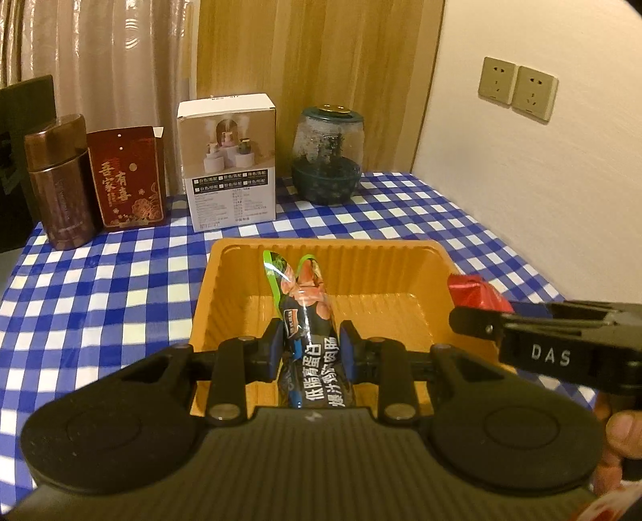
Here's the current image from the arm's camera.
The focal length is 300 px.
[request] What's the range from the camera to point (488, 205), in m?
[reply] about 0.526 metres
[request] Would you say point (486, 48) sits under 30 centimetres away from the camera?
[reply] no
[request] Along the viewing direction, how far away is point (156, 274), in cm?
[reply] about 35.3 centimetres
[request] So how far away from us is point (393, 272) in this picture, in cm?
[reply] about 35.4 centimetres
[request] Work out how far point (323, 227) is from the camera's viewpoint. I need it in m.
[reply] about 0.474 metres
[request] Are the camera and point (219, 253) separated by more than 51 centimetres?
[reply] no
